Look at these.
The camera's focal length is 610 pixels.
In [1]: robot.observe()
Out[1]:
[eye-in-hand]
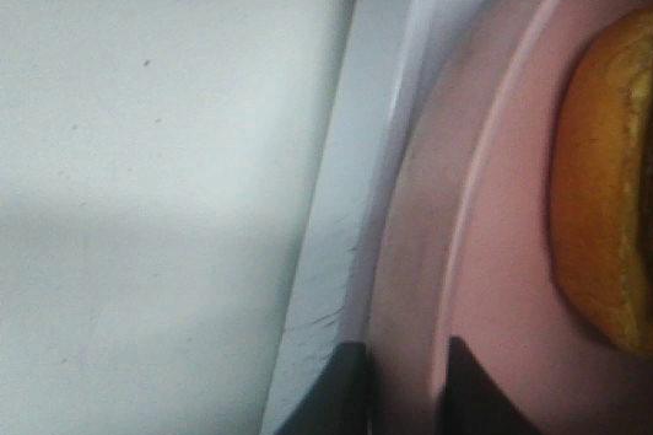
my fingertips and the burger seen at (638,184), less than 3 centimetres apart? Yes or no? no
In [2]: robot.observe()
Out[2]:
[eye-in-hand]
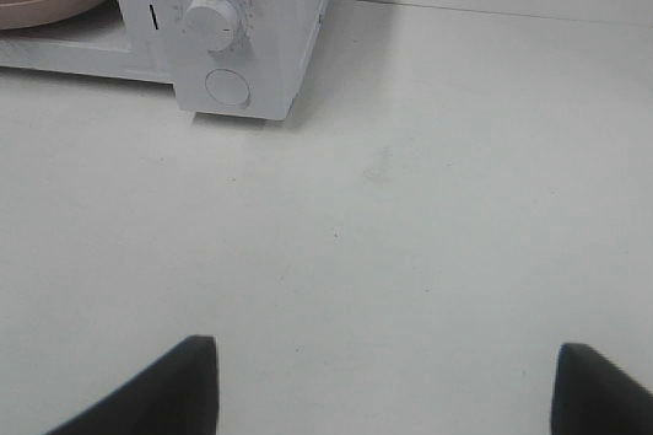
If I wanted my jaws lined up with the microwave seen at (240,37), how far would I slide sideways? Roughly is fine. left by 11 centimetres
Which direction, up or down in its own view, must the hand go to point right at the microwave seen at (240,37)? up
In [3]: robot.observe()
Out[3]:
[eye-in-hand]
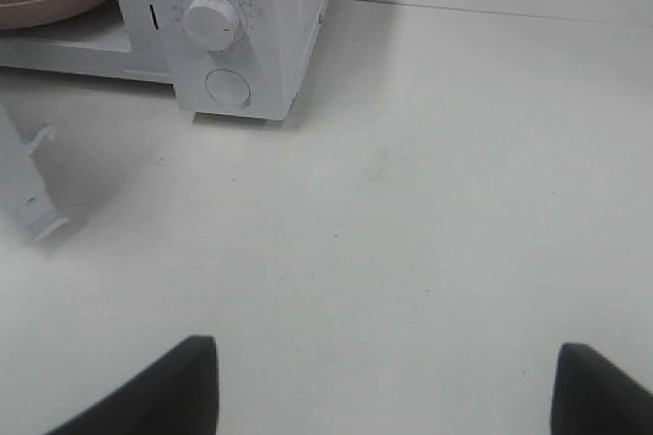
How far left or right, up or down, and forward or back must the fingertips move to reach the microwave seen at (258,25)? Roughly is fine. left by 9 centimetres, then up by 5 centimetres, then forward by 38 centimetres
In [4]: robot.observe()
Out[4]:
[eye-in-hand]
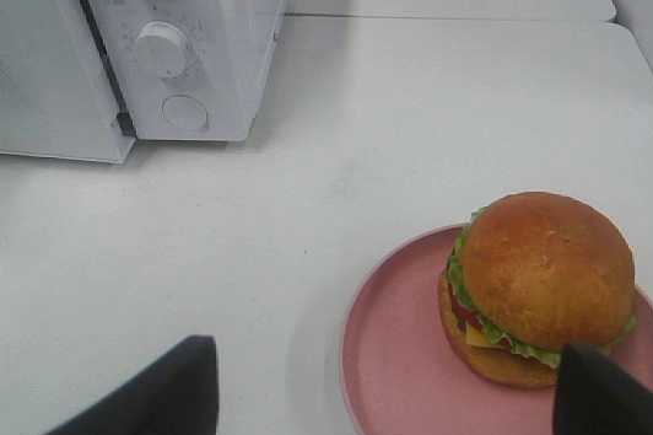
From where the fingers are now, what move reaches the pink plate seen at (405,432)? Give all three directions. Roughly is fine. right by 1 centimetre, then down by 16 centimetres, then forward by 18 centimetres
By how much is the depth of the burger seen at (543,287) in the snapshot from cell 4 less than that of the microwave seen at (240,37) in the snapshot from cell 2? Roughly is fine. 16 centimetres
